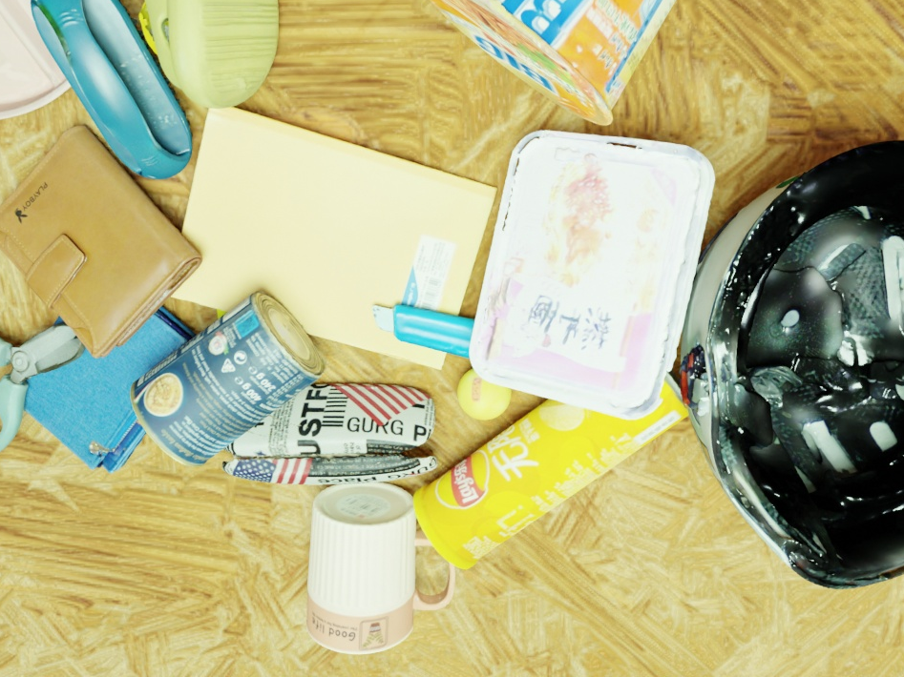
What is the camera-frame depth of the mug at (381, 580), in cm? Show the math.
Edges: (381, 483), (381, 651)
Actual size across the view ≈ 13.0 cm
Size in pixels = 651 − 483 = 168 px
Focal length ≈ 880 px
Depth = focal length × actual size ÷ size in pixels = 880 × 13.0 ÷ 168 = 68.1 cm
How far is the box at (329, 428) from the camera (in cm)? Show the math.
Edges: (223, 468), (436, 459)
Actual size across the view ≈ 16.2 cm
Size in pixels = √((436 − 223)² + (468 − 459)²) = 213 px
Depth = focal length × actual size ÷ size in pixels = 880 × 16.2 ÷ 213 = 66.9 cm
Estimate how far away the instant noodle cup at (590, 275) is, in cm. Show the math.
Edges: (620, 138), (561, 402)
Actual size across the view ≈ 18.0 cm
Size in pixels = √((620 − 561)² + (402 − 138)²) = 271 px
Depth = focal length × actual size ÷ size in pixels = 880 × 18.0 ÷ 271 = 58.5 cm
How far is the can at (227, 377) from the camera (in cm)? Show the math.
Edges: (149, 436), (300, 324)
Actual size across the view ≈ 13.1 cm
Size in pixels = √((300 − 149)² + (436 − 324)²) = 188 px
Depth = focal length × actual size ÷ size in pixels = 880 × 13.1 ÷ 188 = 61.3 cm
